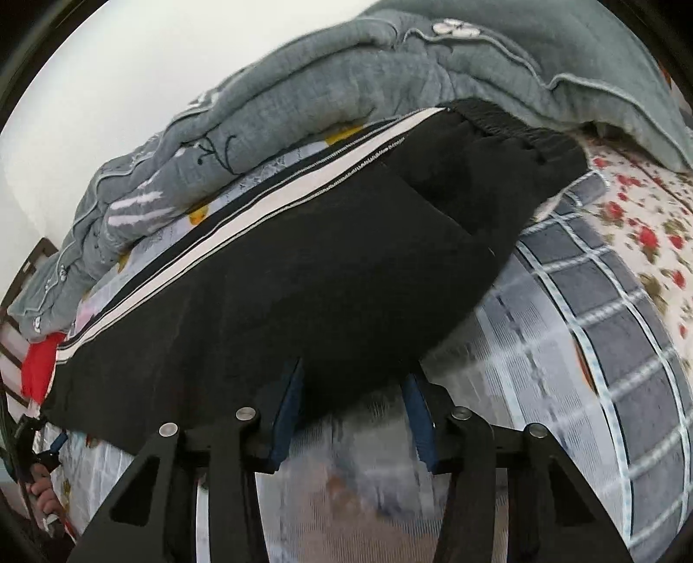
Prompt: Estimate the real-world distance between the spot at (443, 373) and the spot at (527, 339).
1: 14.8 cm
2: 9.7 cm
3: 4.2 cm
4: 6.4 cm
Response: 3

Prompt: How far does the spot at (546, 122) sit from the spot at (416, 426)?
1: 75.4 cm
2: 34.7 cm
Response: 2

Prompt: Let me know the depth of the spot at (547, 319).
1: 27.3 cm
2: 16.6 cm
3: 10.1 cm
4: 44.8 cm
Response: 3

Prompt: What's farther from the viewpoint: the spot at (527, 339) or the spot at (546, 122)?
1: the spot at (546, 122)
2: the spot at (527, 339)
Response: 1

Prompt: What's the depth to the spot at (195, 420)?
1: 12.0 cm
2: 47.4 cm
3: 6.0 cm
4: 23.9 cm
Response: 1

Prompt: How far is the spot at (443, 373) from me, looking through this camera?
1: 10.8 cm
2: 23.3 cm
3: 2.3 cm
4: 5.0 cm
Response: 1

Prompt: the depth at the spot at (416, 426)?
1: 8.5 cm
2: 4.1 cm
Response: 1

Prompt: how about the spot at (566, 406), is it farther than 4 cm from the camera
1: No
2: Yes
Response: 2

